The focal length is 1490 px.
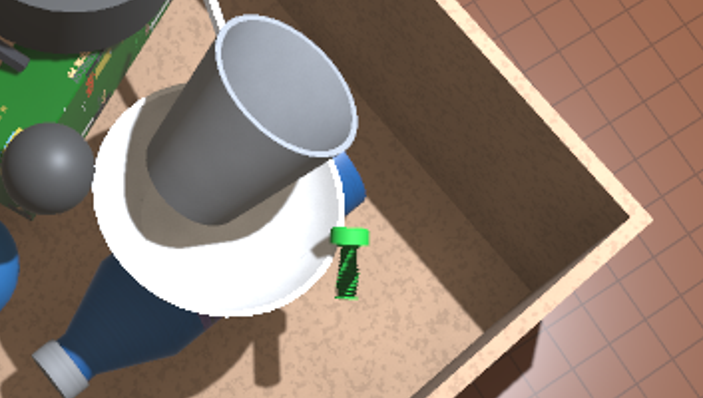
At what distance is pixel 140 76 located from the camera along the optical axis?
0.822 m

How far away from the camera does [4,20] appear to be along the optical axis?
690 millimetres

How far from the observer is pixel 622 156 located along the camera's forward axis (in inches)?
33.73

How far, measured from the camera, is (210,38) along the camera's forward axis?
834 mm
